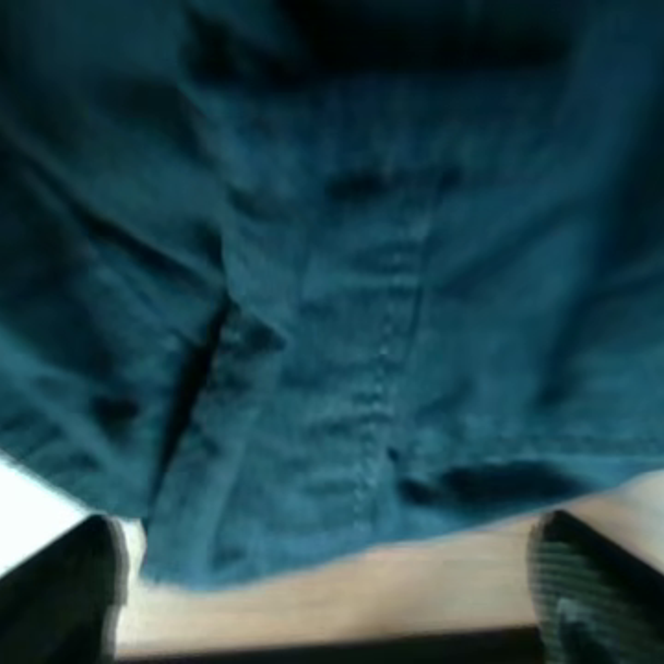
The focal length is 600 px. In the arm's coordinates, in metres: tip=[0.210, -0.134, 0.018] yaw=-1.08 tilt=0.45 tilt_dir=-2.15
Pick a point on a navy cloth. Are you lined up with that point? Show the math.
Navy cloth: pixel (351, 273)
Going straight down, the gripper lands at: (287, 385)
Offset right in the picture ≈ 0.012 m
Offset up in the picture ≈ 0.024 m
Picture right, in the arm's axes = (cos(yaw), sin(yaw)) = (cos(-1.08), sin(-1.08)) = (0.471, -0.882)
Picture up, in the arm's axes = (-sin(yaw), cos(yaw)) = (0.882, 0.471)
Move = offset right · picture right + offset up · picture up = 0.012 · (0.471, -0.882) + 0.024 · (0.882, 0.471) = (0.027, 0.001) m
Target = tip + move = (0.210, -0.134) + (0.027, 0.001) = (0.237, -0.133) m
Length of the move = √(0.027² + 0.001²) = 0.027 m
Lined up (within 0.02 m)? 0.027 ≥ 0.02, so no
